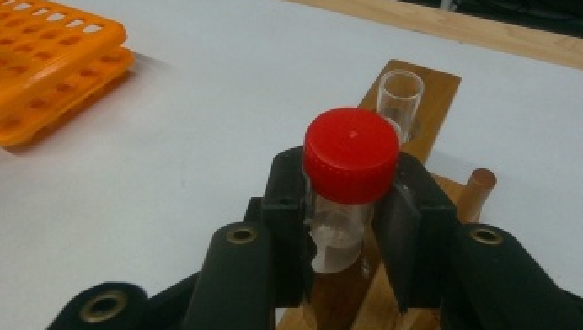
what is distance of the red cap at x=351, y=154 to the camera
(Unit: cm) 6.9 centimetres from the camera.
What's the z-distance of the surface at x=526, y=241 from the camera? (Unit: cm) Maybe 20.1 centimetres.
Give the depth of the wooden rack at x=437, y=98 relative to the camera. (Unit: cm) Roughly 15.6 centimetres.
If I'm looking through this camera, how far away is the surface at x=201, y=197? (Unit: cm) About 23.6 centimetres from the camera.
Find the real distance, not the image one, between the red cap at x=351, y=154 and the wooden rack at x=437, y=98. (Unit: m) It comes to 0.105 metres.
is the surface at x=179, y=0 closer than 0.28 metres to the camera No
